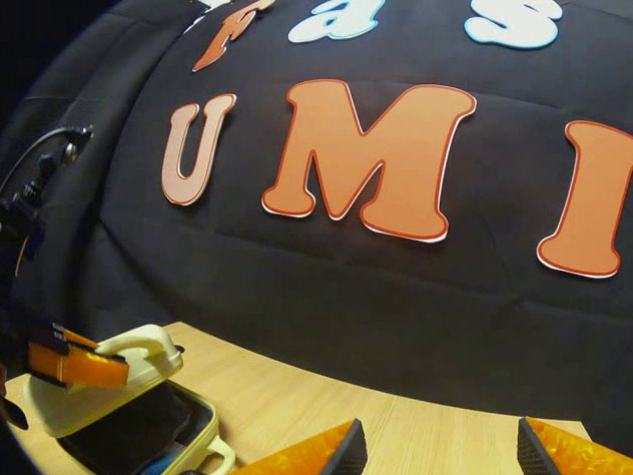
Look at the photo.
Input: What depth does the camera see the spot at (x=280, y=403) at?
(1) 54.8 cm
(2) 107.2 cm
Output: (1) 54.8 cm
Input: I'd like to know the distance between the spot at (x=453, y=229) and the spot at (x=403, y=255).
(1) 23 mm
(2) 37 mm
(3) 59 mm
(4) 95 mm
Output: (4) 95 mm
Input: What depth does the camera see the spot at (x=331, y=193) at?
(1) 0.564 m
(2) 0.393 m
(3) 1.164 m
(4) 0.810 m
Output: (1) 0.564 m
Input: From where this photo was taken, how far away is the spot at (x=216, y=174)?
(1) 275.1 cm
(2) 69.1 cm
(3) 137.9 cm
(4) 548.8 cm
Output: (2) 69.1 cm
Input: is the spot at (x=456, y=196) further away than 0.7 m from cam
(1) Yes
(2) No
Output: (2) No
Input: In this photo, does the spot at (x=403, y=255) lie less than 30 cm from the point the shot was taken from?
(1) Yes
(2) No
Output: (2) No
